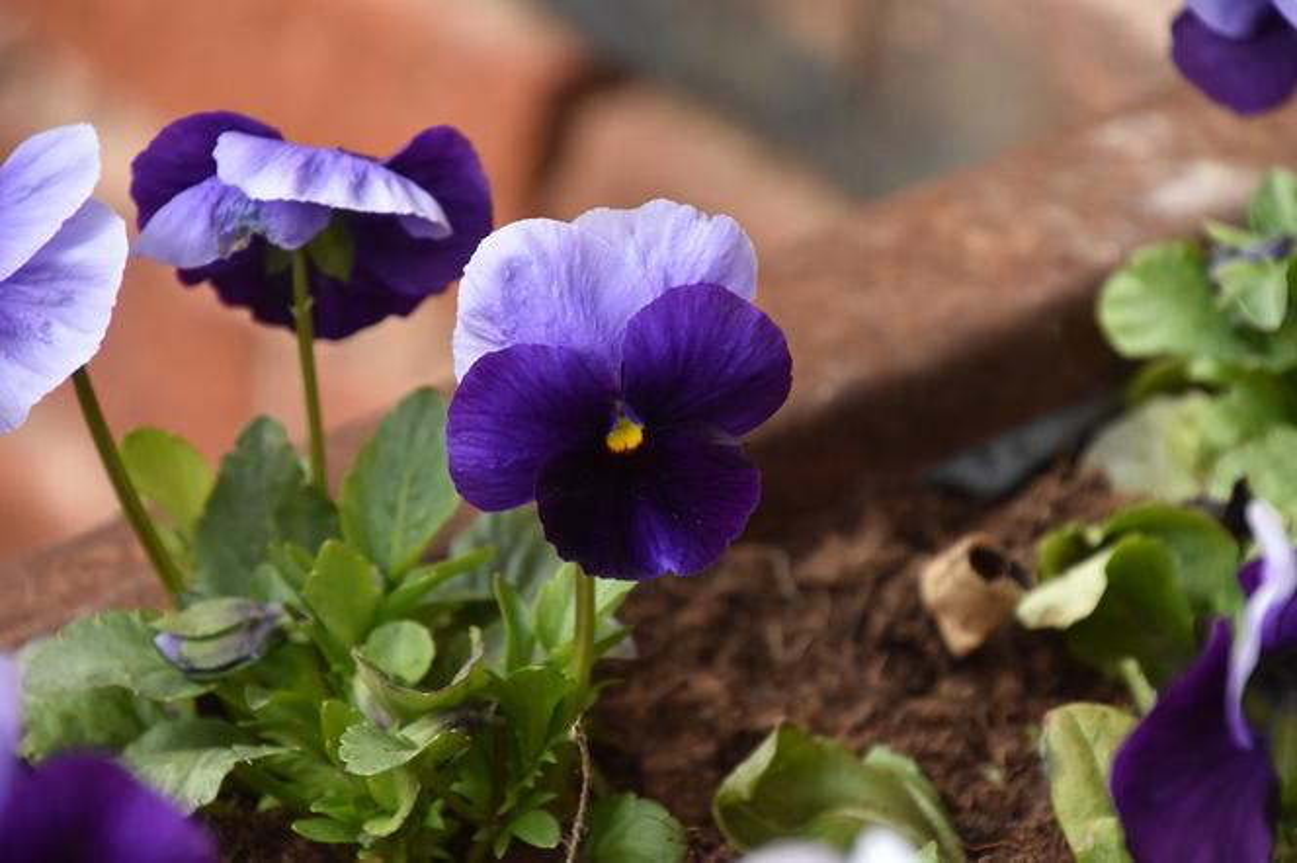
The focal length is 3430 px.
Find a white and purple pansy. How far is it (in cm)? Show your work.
Location: (616, 385)
Endpoints: (596, 209), (635, 576)
Span in pixels = √((635 - 596)² + (576 - 209)²) = 369 px
Actual span ≈ 4.7 cm
Distance from the camera = focal length · actual span / span in pixels = 3430 · 4.7 / 369 = 43.7 cm
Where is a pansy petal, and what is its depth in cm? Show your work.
Location: (323, 178)
Endpoints: (215, 153), (444, 211)
Span in pixels = √((444 - 215)² + (211 - 153)²) = 236 px
Actual span ≈ 3.1 cm
Distance from the camera = focal length · actual span / span in pixels = 3430 · 3.1 / 236 = 45.1 cm
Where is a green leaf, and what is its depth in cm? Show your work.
Location: (401, 487)
Endpoints: (379, 569), (426, 389)
Span in pixels = √((426 - 379)² + (569 - 389)²) = 186 px
Actual span ≈ 2.8 cm
Distance from the camera = focal length · actual span / span in pixels = 3430 · 2.8 / 186 = 51.6 cm
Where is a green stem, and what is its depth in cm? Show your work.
Location: (309, 368)
Endpoints: (297, 250), (321, 491)
Span in pixels = √((321 - 297)² + (491 - 250)²) = 242 px
Actual span ≈ 3.4 cm
Distance from the camera = focal length · actual span / span in pixels = 3430 · 3.4 / 242 = 48.2 cm
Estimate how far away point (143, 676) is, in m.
0.48
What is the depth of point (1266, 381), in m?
0.57
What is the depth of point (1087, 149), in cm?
67.0
